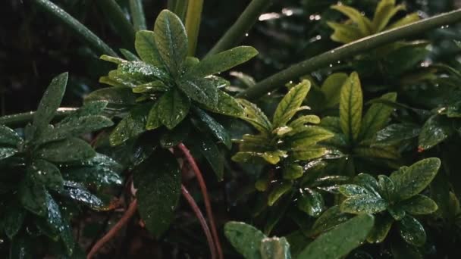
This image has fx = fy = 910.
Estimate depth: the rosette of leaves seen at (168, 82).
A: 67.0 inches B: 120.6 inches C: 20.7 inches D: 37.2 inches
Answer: D: 37.2 inches
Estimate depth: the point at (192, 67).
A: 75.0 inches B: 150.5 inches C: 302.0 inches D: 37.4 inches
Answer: D: 37.4 inches
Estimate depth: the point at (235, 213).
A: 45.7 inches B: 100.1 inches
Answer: A: 45.7 inches
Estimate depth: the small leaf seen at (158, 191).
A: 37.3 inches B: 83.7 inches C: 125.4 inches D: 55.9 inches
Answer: A: 37.3 inches
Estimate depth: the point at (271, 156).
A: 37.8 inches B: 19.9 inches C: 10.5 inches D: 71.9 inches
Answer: A: 37.8 inches
